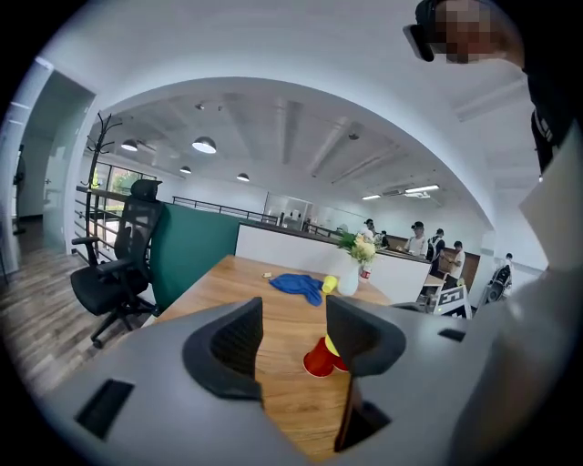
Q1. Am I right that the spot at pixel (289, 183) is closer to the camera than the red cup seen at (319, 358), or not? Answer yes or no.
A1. no

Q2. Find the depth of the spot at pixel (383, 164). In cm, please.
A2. about 337.0 cm

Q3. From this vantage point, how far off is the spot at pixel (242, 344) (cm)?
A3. about 7.9 cm

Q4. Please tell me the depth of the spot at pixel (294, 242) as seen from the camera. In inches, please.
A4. about 33.7 in

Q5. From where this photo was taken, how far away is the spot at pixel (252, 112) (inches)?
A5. about 101.5 in

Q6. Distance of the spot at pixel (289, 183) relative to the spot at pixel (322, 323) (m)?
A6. about 5.657 m

